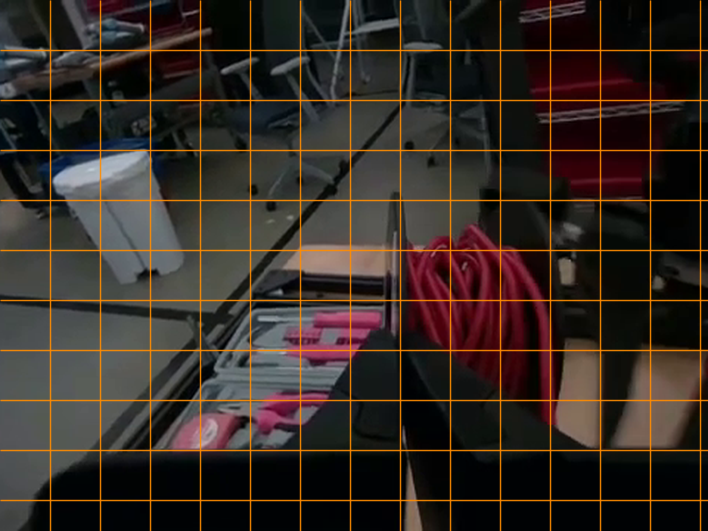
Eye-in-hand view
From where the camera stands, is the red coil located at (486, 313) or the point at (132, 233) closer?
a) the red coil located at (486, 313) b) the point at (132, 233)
a
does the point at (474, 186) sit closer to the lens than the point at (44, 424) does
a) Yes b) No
b
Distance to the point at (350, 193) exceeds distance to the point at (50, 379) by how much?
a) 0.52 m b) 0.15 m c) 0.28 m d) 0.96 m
d
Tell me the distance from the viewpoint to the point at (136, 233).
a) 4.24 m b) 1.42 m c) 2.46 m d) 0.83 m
c
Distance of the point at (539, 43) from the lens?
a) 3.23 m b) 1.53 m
b
